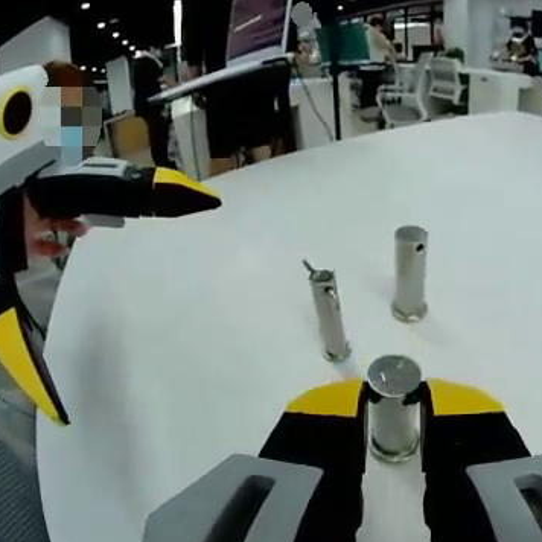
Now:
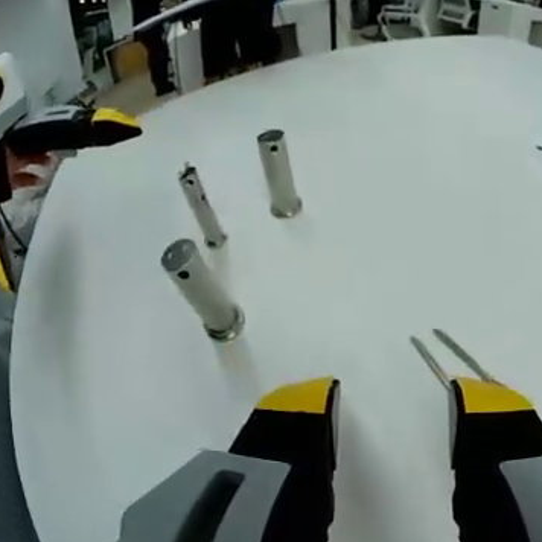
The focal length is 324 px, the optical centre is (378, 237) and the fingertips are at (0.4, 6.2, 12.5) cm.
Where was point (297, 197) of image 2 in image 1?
[423, 301]
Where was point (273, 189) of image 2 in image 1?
[401, 290]
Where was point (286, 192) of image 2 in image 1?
[416, 296]
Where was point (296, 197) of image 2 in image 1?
[423, 301]
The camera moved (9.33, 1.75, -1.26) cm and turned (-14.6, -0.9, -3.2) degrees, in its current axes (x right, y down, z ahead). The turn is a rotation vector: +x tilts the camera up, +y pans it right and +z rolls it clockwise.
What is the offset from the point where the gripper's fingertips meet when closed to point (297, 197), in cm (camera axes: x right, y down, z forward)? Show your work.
Match in image 1: (423, 301)
Lens distortion: small
With the camera's turn undone = (423, 301) rotated by (14.6, 0.9, 3.2) degrees = (426, 220)
Parallax in x = 426 - 297 = 129 px
Pixels from centre = 426 - 378 = 48 px
Depth = (focal length * move right - pixels from centre * move ahead) / parallax = (324 * 9.33 - 48 * (-1.26)) / 129 = (3022.92 - (-60.48)) / 129 = 3083.4 / 129 = 23.9 cm
Right of the camera ~ -6.2 cm
Down from the camera ~ -3.1 cm
From the fingertips = (right, down, depth) - fingertips = (-6.2, -3.1, 23.9) - (0.4, 6.2, 12.5) = (-6.6, -9.3, 11.4) cm
Between the fingers? no
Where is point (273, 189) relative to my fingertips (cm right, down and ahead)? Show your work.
Match in image 1: (401, 290)
Lens distortion: small
With the camera's turn undone = (401, 290) rotated by (14.6, 0.9, 3.2) degrees = (405, 208)
Parallax in x = 405 - 273 = 132 px
Pixels from centre = 405 - 378 = 27 px
Depth = (focal length * move right - pixels from centre * move ahead) / parallax = (324 * 9.33 - 27 * (-1.26)) / 132 = (3022.92 - (-34.02)) / 132 = 3056.94 / 132 = 23.2 cm
Right of the camera ~ -7.9 cm
Down from the camera ~ -3.6 cm
From the fingertips = (right, down, depth) - fingertips = (-7.9, -3.6, 23.2) - (0.4, 6.2, 12.5) = (-8.3, -9.8, 10.7) cm
Between the fingers? no
